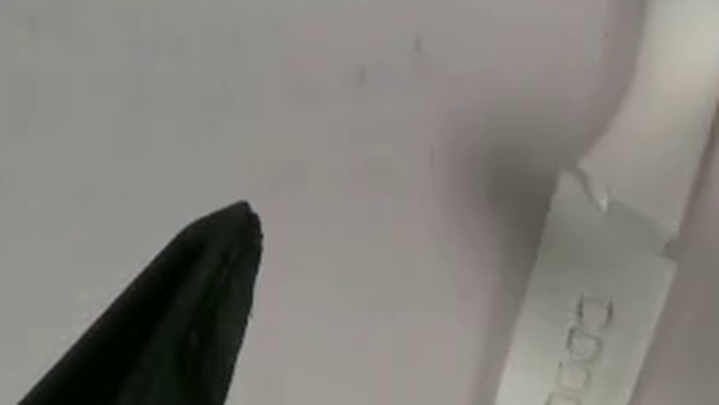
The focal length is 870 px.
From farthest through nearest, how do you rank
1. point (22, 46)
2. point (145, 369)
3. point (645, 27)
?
point (22, 46) → point (645, 27) → point (145, 369)

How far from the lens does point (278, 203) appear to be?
0.197 m

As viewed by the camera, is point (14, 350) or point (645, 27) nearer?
point (645, 27)

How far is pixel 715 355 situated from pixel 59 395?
13.1 centimetres

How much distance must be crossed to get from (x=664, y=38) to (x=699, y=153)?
0.91 inches

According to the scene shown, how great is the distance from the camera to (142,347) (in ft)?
0.320

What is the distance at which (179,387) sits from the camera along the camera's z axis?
9.8 centimetres

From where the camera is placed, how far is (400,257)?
0.623ft

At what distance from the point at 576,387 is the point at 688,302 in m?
0.029

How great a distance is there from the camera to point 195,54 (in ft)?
0.649

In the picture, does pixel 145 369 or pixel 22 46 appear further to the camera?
pixel 22 46

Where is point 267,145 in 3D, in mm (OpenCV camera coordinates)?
(-18, -12, 196)

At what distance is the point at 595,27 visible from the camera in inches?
6.68

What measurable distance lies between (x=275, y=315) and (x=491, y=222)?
5.4 cm

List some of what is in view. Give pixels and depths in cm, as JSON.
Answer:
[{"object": "white knife", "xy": [608, 294], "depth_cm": 17.0}]

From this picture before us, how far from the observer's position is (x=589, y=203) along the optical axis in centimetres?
16.8

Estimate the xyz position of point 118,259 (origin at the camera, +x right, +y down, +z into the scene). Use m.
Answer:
(-0.053, 0.013, 0.212)

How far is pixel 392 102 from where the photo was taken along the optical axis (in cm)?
18.6
